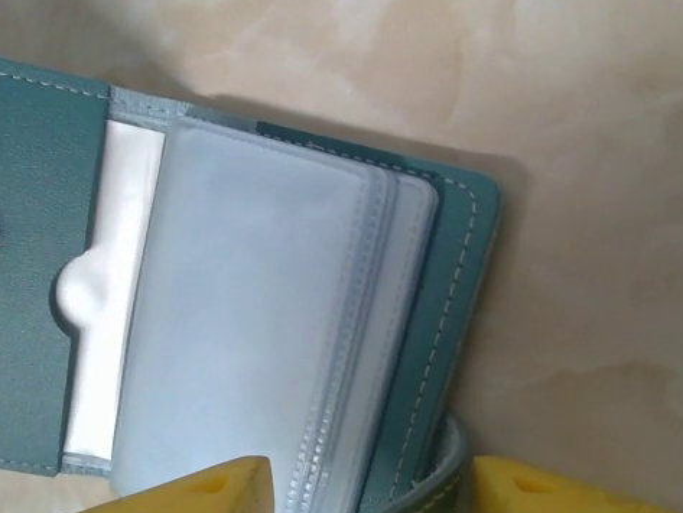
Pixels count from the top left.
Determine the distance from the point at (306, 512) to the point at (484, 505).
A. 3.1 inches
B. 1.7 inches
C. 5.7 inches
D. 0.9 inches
B. 1.7 inches
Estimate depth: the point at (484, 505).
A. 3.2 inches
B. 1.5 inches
A. 3.2 inches
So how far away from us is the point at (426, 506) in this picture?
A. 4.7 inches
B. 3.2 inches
B. 3.2 inches
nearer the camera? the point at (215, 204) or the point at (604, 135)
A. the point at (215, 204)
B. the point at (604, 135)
B. the point at (604, 135)
